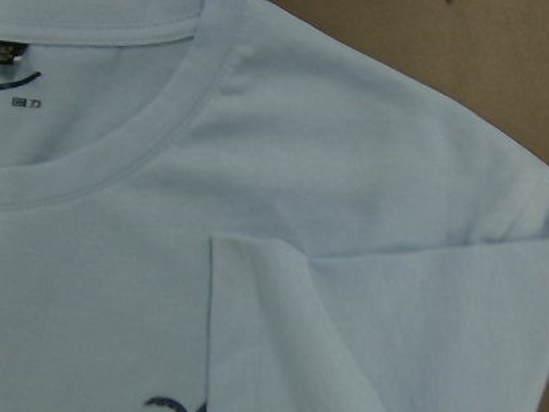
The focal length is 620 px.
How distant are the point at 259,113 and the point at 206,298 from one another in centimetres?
8.6

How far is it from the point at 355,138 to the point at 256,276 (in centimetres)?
7.6

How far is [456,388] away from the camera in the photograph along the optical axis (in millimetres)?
271

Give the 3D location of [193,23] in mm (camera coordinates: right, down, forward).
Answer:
(-37, -83, 286)

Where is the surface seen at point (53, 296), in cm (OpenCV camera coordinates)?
(-9.9, 4.1, 28.0)

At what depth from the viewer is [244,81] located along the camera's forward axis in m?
0.28

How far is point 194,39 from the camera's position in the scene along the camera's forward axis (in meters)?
0.29

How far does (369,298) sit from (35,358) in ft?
0.49

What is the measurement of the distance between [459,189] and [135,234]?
0.484 ft

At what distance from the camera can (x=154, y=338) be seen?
277mm

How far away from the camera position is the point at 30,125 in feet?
0.94

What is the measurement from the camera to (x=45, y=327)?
10.98 inches

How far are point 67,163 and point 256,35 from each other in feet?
0.34

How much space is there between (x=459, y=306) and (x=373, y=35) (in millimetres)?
128

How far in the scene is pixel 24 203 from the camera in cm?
28.4

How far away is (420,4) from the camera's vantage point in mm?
284

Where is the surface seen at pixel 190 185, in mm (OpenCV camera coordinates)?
(-38, -9, 282)

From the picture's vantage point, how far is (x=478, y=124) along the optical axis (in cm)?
28.0
